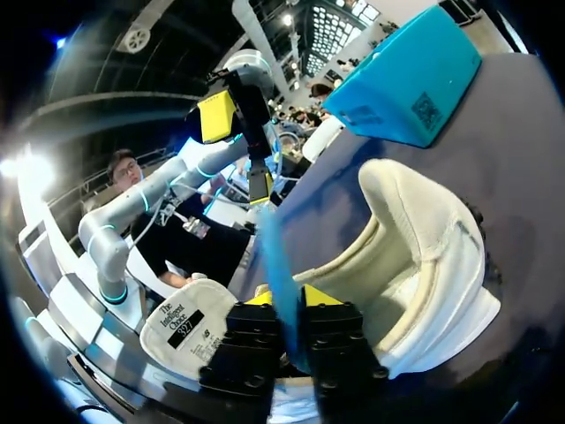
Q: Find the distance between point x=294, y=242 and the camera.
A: Approximately 17.8 inches.
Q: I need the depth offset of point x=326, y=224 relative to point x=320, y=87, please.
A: Approximately -50.6 inches.
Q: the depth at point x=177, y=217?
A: Approximately 32.2 inches.
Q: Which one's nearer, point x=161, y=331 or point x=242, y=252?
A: Point x=161, y=331.
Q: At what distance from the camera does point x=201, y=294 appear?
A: Approximately 4.3 inches.
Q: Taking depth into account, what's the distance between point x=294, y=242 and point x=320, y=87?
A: Approximately 75.2 inches.
